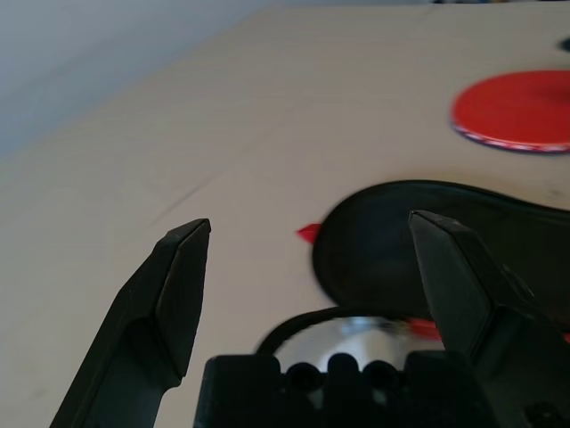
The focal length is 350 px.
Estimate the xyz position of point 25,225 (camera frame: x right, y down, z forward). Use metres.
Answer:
(-0.328, 0.012, 0.442)

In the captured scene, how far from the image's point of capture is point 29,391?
274 millimetres

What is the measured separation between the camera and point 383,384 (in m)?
0.063

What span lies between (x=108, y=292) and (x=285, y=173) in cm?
22.2

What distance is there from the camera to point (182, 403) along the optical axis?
24.5 cm

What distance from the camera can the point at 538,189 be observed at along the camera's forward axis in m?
0.319

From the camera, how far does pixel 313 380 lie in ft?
0.211

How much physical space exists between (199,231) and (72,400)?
0.062 meters

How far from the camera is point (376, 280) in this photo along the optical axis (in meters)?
0.281

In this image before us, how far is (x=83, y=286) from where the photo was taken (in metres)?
0.344

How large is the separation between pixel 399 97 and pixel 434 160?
14.4 cm

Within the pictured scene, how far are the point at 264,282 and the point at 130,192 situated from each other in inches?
9.55

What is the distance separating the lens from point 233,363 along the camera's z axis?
0.215 feet

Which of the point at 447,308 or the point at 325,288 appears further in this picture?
the point at 325,288

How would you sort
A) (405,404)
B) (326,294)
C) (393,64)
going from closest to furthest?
(405,404), (326,294), (393,64)

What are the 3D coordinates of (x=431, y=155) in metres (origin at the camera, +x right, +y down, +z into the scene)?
(0.159, -0.065, 0.381)

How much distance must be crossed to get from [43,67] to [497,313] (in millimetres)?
795

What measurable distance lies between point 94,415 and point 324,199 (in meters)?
0.318

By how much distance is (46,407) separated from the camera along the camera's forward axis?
0.858ft

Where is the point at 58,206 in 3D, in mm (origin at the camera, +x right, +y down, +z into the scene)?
(-297, -12, 459)

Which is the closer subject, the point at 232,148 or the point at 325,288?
the point at 325,288

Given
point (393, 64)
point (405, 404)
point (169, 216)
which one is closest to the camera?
point (405, 404)

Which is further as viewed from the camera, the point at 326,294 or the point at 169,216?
the point at 169,216
